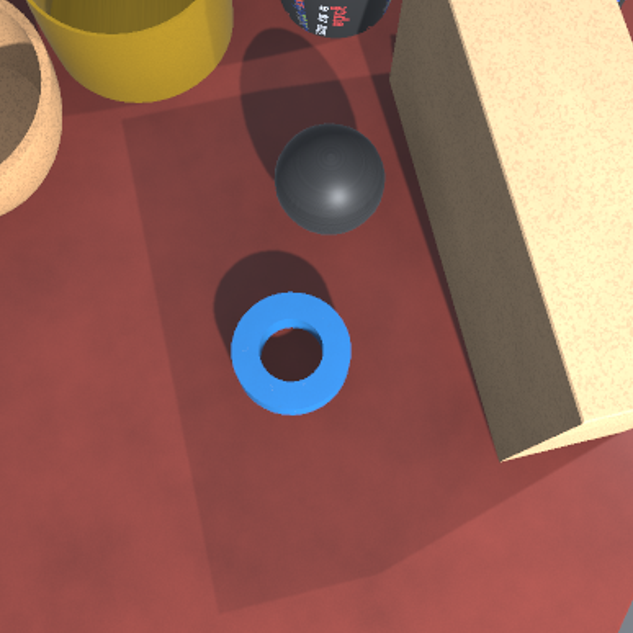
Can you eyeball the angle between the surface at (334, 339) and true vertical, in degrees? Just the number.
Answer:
90
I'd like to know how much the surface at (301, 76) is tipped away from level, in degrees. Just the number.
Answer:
0
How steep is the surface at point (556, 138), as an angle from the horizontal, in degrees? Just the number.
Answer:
0
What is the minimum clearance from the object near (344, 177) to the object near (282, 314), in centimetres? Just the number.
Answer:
3
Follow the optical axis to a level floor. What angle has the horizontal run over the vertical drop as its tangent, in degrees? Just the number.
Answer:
14
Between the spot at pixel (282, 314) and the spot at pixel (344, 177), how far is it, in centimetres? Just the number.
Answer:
8
